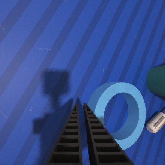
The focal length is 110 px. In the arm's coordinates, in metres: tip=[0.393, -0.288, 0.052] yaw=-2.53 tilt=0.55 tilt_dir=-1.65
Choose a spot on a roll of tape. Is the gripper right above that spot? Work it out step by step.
Roll of tape: pixel (134, 110)
Going straight down, the gripper lands at: (67, 99)
Error right in the picture: about 0.125 m
Error up in the picture: about -0.024 m
Picture right, in the arm's axes = (cos(yaw), sin(yaw)) = (cos(-2.53), sin(-2.53)) = (-0.819, -0.574)
Picture up, in the arm's axes = (-sin(yaw), cos(yaw)) = (0.574, -0.819)
Move = error right * picture right + error up * picture up = 0.125 * (-0.819, -0.574) + (-0.024) * (0.574, -0.819) = (-0.116, -0.052) m
Target = tip + move = (0.393, -0.288) + (-0.116, -0.052) = (0.277, -0.340) m
Length of the move = sqrt((-0.116)^2 + (-0.052)^2) = 0.127 m
Lined up (within 0.02 m)? 0.127 >= 0.02, so no
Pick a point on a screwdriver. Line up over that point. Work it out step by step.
Screwdriver: pixel (159, 119)
Going straight down, the gripper lands at: (67, 99)
Error right in the picture: about 0.190 m
Error up in the picture: about -0.049 m
Picture right, in the arm's axes = (cos(yaw), sin(yaw)) = (cos(-2.53), sin(-2.53)) = (-0.819, -0.574)
Picture up, in the arm's axes = (-sin(yaw), cos(yaw)) = (0.574, -0.819)
Move = error right * picture right + error up * picture up = 0.190 * (-0.819, -0.574) + (-0.049) * (0.574, -0.819) = (-0.184, -0.069) m
Target = tip + move = (0.393, -0.288) + (-0.184, -0.069) = (0.209, -0.357) m
Length of the move = sqrt((-0.184)^2 + (-0.069)^2) = 0.197 m
Lined up before moving (within 0.02 m)? 0.197 >= 0.02, so no
